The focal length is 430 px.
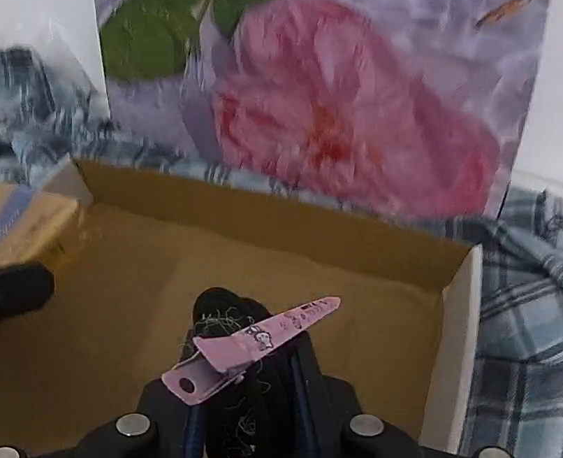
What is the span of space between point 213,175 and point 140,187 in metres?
0.051

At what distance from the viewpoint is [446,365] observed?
162 millimetres

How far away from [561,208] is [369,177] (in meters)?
0.119

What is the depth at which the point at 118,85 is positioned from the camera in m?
0.302

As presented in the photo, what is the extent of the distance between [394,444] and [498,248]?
0.169 m

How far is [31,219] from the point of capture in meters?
0.153

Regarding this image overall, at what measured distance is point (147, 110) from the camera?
0.301 metres

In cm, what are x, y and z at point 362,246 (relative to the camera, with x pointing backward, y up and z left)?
(-20.5, -0.8, -3.9)

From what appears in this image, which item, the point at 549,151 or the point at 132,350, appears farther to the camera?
the point at 549,151

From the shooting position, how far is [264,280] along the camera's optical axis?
22.0cm

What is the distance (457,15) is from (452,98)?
0.042 meters

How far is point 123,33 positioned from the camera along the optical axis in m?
0.271

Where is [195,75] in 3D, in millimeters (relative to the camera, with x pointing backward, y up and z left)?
(-263, 100, 55)

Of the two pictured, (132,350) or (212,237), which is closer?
(132,350)

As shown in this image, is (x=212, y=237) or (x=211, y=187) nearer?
(x=211, y=187)

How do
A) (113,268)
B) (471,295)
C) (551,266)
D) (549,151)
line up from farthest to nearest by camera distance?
1. (549,151)
2. (113,268)
3. (551,266)
4. (471,295)

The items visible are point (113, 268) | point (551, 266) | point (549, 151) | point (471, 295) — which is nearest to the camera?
point (471, 295)

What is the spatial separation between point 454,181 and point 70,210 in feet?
0.615

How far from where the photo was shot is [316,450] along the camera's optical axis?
75mm

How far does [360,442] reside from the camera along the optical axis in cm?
7.3

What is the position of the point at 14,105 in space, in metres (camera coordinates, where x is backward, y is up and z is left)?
(-0.323, 0.114, 0.240)

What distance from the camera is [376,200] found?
0.248m

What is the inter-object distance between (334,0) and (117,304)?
7.71 inches
